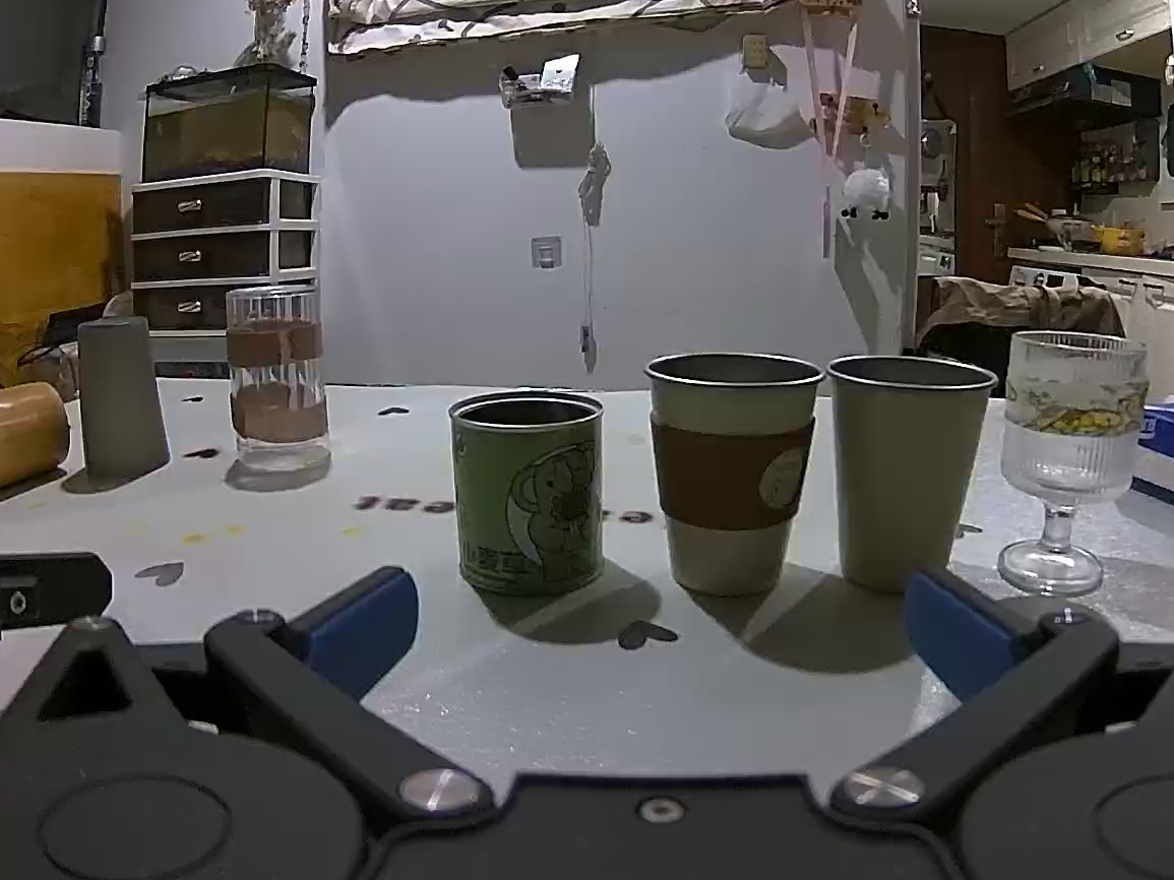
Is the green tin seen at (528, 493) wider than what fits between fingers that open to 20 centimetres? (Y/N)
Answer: N
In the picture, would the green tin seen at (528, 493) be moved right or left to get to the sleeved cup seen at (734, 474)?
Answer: right
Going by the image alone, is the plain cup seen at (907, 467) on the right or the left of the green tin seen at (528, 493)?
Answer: right
